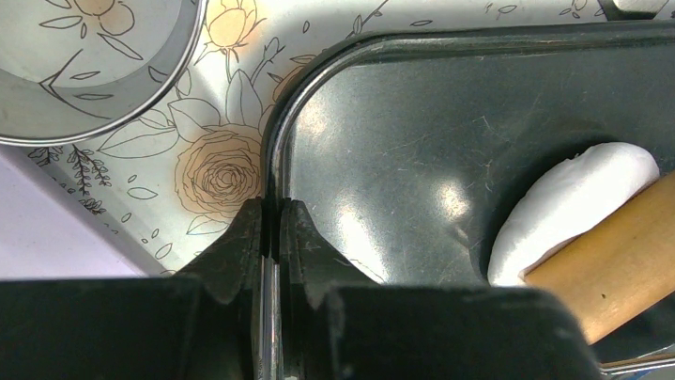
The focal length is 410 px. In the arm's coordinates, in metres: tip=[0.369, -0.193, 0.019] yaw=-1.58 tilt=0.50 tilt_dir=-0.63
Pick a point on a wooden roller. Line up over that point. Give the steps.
Wooden roller: pixel (610, 274)
Where the gripper would land: (269, 196)
Error right in the picture: about 0.152 m
Error up in the picture: about -0.047 m
Picture right, in the arm's axes = (cos(yaw), sin(yaw)) = (cos(-1.58), sin(-1.58)) = (-0.009, -1.000)
Picture up, in the arm's axes = (-sin(yaw), cos(yaw)) = (1.000, -0.009)
Move = error right * picture right + error up * picture up = 0.152 * (-0.009, -1.000) + (-0.047) * (1.000, -0.009) = (-0.048, -0.152) m
New position = tip + move = (0.369, -0.193) + (-0.048, -0.152) = (0.321, -0.345) m
Distance to move = sqrt((-0.048)^2 + (-0.152)^2) = 0.159 m
Lined up to begin with (within 0.02 m)? 0.159 >= 0.02, so no
